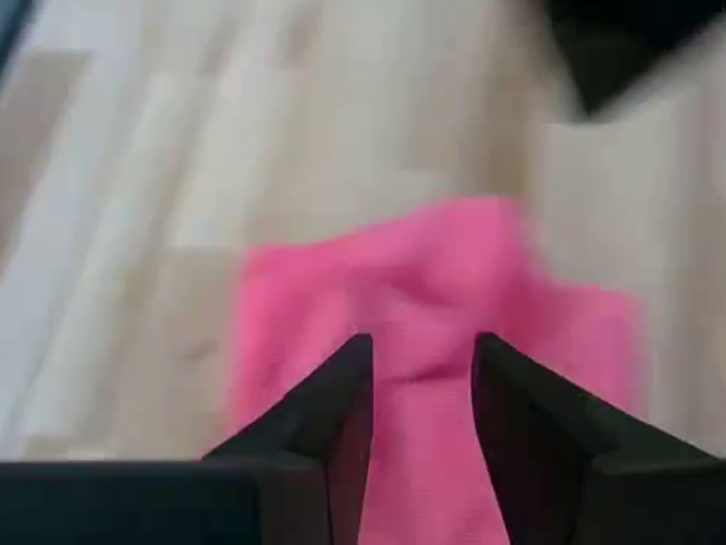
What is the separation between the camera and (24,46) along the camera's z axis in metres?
0.315

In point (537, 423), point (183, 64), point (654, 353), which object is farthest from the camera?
point (183, 64)

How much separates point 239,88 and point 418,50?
0.337 feet

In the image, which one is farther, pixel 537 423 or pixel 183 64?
pixel 183 64

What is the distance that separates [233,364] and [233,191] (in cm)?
9.1

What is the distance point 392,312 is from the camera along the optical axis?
0.212m

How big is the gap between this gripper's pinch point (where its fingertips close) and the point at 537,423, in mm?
40

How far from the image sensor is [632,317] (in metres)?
0.210

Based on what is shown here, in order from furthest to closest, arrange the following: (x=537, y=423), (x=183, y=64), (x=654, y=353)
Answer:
1. (x=183, y=64)
2. (x=654, y=353)
3. (x=537, y=423)

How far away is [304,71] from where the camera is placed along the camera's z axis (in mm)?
277

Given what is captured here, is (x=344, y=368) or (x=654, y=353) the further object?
(x=654, y=353)

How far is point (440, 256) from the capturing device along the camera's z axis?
0.215 metres

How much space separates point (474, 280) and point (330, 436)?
6.25 inches

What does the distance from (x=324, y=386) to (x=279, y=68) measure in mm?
248

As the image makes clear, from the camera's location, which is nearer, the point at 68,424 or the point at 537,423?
the point at 537,423

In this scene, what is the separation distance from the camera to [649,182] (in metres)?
0.228

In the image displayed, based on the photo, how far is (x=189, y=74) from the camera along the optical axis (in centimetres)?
29.1

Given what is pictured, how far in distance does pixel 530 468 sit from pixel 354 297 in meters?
0.147

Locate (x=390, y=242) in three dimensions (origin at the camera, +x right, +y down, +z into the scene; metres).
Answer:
(0.013, -0.013, 0.220)

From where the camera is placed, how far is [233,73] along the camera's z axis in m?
0.286

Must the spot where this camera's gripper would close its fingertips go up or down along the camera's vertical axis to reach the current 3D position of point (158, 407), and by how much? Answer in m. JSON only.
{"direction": "down", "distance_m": 0.044}

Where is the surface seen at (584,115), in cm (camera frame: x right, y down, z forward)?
(11.2, -7.9, 24.3)

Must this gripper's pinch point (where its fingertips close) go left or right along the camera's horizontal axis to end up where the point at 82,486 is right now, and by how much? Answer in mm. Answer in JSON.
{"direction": "left", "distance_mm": 34}

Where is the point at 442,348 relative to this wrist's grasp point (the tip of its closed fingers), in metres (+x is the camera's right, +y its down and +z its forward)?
(0.019, 0.013, 0.093)

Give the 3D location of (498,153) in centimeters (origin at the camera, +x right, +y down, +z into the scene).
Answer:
(6.8, -6.0, 24.5)

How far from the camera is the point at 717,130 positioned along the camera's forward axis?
230 millimetres

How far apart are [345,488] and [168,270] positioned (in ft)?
0.699
